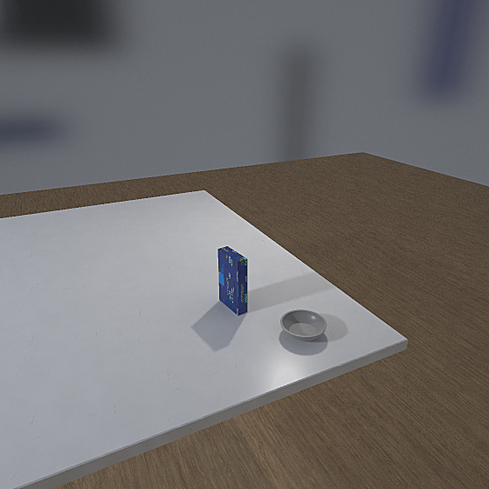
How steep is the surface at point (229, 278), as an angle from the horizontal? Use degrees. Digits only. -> 90
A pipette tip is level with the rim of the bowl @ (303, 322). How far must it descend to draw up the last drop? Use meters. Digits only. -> 0.023
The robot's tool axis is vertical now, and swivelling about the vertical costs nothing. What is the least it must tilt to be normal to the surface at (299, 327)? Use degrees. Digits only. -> 2
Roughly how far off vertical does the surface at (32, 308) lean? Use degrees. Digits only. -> 90
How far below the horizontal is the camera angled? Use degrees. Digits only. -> 25
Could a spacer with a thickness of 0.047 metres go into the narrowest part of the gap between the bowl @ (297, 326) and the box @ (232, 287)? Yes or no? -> yes
